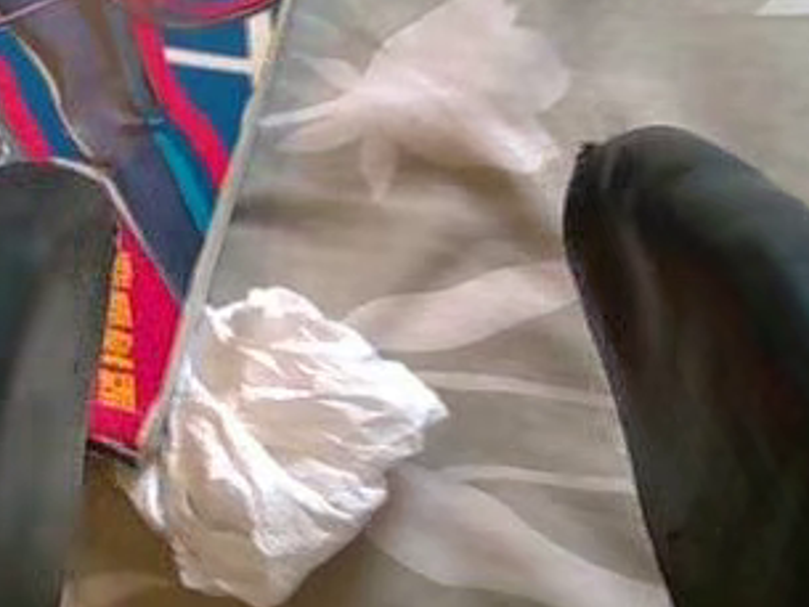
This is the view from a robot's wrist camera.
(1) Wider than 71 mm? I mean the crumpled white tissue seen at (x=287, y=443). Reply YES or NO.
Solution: NO
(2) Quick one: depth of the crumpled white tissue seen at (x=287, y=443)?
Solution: I'd estimate 186 mm.
